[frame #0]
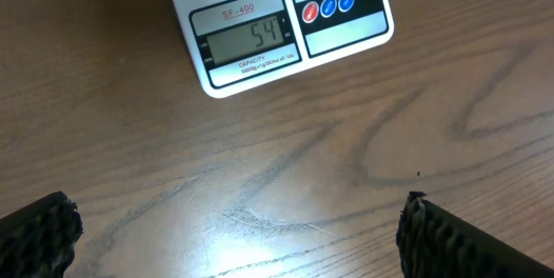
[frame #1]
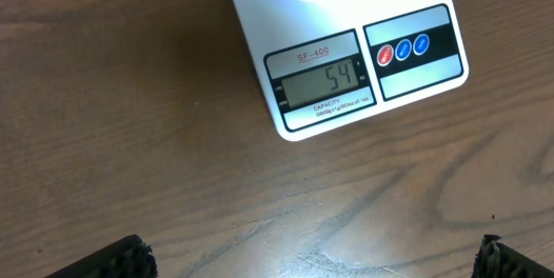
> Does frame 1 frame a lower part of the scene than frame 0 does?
no
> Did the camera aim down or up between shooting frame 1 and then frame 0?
down
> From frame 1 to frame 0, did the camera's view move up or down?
down
